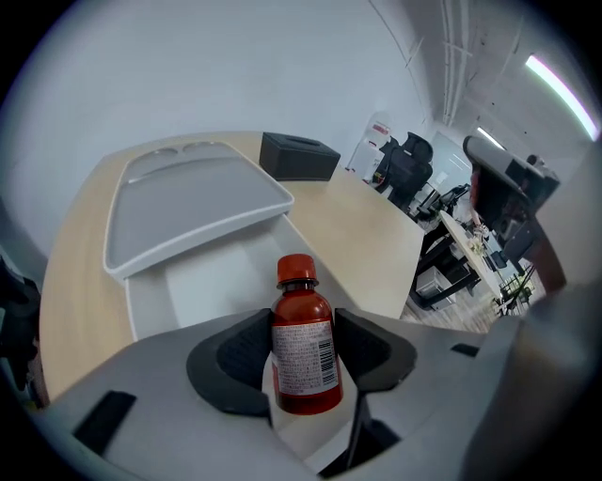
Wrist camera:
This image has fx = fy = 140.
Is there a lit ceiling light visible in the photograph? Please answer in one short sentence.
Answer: Yes, a lit ceiling light is visible.
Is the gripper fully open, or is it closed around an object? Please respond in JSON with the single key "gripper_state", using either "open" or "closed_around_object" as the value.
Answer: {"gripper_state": "closed_around_object"}
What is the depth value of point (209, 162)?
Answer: 6.5 inches
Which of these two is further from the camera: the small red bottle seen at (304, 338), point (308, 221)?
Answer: point (308, 221)
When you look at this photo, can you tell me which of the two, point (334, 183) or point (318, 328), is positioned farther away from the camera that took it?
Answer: point (334, 183)
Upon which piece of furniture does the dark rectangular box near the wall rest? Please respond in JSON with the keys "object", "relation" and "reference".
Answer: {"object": "dark rectangular box", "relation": "on", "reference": "table"}
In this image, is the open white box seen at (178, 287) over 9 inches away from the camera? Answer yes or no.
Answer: no
